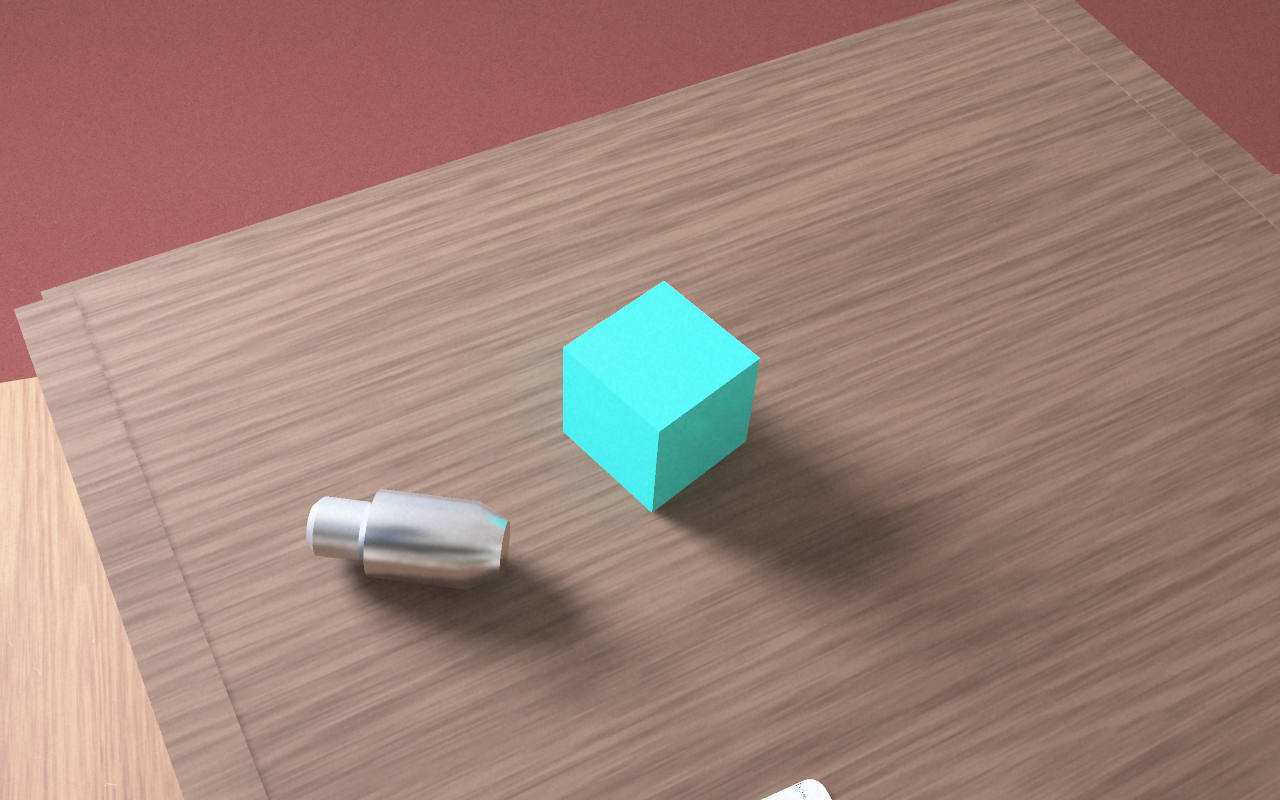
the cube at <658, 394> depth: 307mm
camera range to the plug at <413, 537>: 298mm
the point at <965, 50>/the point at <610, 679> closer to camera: the point at <610, 679>
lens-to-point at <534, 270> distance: 371mm
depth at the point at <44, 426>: 649mm
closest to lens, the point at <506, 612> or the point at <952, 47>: the point at <506, 612>
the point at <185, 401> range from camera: 340mm
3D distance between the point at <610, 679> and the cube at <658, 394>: 62mm
